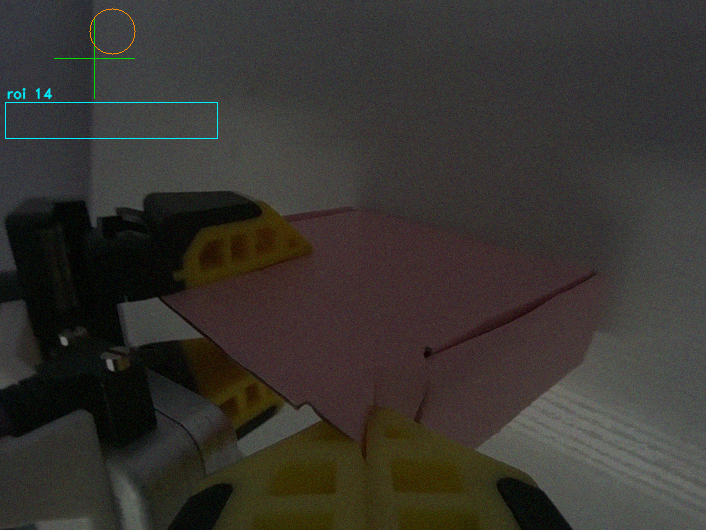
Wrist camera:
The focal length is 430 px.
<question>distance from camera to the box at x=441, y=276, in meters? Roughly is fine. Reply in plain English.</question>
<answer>0.15 metres.</answer>
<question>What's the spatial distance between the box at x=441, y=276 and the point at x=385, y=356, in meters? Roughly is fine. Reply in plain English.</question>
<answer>Around 0.06 metres.</answer>
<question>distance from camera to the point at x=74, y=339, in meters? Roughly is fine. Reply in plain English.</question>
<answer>Its depth is about 0.12 metres.</answer>
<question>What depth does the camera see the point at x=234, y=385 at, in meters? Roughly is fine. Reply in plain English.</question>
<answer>It's roughly 0.16 metres from the lens.</answer>
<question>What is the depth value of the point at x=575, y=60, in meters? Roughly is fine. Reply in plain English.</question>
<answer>Estimated at 0.18 metres.</answer>
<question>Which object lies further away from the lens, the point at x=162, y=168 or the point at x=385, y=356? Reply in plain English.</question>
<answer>The point at x=162, y=168, it's more distant.</answer>
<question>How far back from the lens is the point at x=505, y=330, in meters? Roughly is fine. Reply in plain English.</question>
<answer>Depth: 0.12 metres.</answer>
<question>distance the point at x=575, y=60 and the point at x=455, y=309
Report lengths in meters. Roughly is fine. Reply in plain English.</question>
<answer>It comes to 0.13 metres.</answer>
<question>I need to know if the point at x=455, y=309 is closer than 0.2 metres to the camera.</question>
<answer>yes</answer>
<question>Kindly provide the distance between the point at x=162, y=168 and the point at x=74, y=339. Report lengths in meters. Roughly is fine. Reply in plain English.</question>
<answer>Roughly 0.38 metres.</answer>
